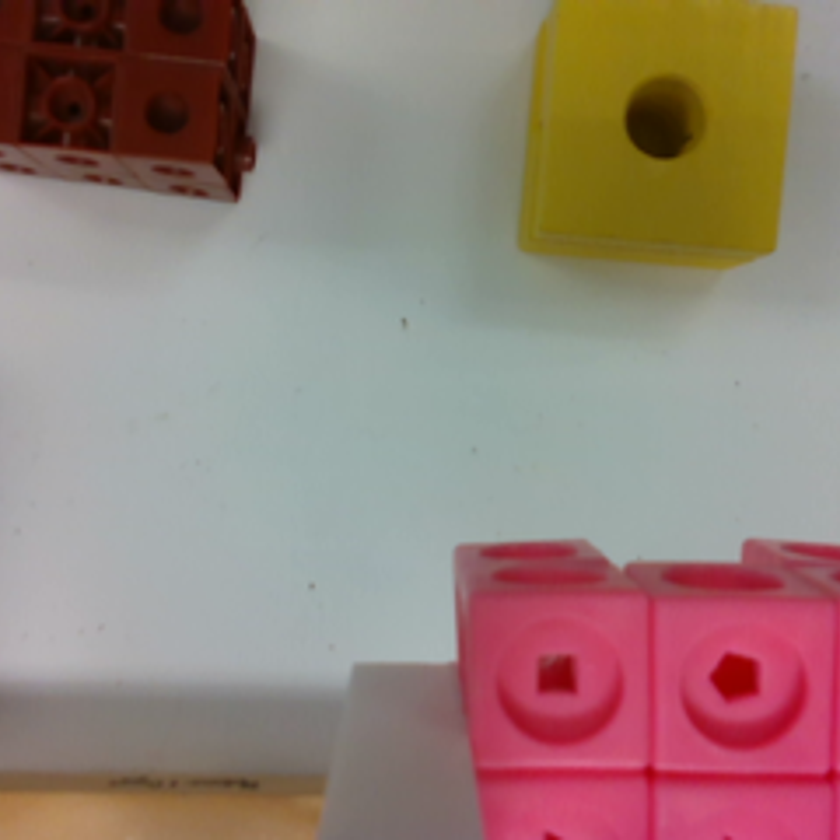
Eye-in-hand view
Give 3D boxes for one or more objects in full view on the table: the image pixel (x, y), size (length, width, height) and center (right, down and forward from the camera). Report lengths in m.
dark red cube block: [68, 120]; [0.021, 0.018, 0.037]; [-0.068, -0.061, 0.226] m
dark red cube block: [176, 124]; [0.022, 0.021, 0.038]; [-0.048, -0.058, 0.227] m

